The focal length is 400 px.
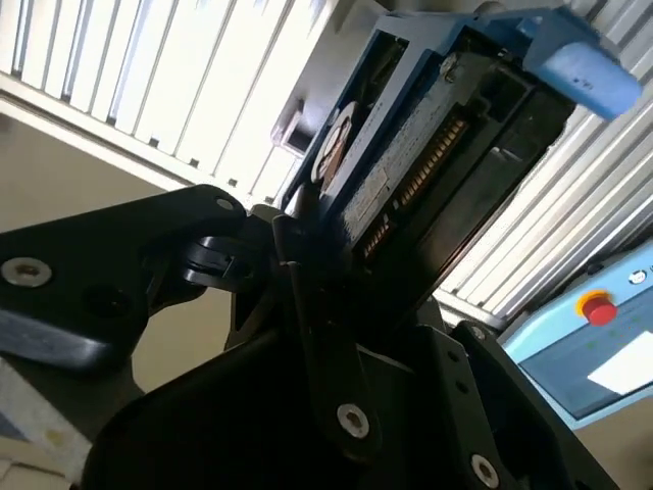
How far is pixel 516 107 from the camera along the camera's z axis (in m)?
0.081

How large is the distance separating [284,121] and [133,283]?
1.033 feet

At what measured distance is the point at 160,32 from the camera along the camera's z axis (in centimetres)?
32.8

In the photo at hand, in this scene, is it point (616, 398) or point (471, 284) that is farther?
point (616, 398)

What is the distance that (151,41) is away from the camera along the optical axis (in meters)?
0.332

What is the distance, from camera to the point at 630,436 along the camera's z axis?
1.952m

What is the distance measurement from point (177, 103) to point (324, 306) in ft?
1.096

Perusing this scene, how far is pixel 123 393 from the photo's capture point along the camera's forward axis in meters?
0.062

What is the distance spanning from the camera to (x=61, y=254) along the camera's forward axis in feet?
0.226

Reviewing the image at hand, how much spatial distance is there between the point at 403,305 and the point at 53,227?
76 millimetres

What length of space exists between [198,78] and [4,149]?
0.690 feet

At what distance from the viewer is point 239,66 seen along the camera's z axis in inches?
13.46

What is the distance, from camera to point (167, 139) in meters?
0.374

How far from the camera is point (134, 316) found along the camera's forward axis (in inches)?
2.59

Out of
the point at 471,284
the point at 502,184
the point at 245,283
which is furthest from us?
the point at 471,284

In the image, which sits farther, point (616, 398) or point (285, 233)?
point (616, 398)

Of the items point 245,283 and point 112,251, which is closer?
point 112,251

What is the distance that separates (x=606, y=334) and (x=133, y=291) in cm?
53.2

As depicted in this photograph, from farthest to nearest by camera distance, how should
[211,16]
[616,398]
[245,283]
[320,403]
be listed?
[616,398], [211,16], [245,283], [320,403]

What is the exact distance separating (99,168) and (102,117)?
54 millimetres

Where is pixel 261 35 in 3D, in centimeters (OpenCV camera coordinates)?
(-5.4, -17.6, 32.9)

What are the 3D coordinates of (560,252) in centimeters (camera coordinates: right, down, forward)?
(25.8, 0.5, 44.2)

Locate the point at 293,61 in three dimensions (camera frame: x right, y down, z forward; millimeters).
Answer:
(-29, -159, 340)
